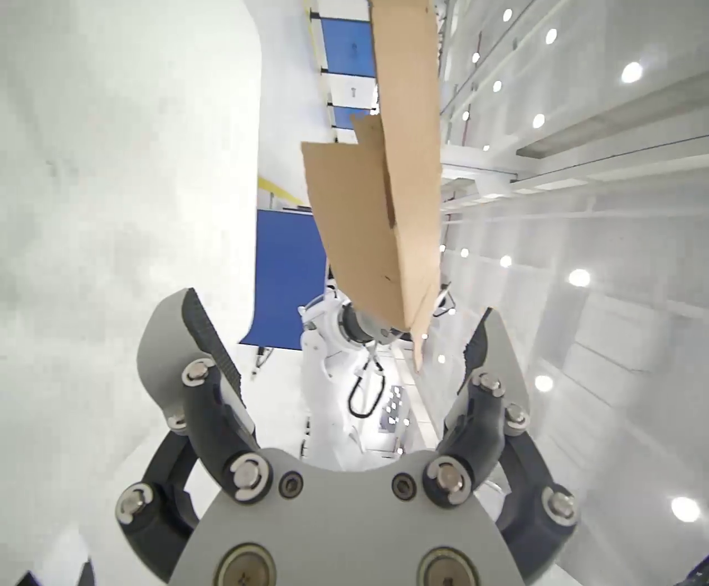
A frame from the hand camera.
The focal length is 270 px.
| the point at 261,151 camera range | 2.34m |
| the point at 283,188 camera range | 3.09m |
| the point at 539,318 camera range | 5.29m |
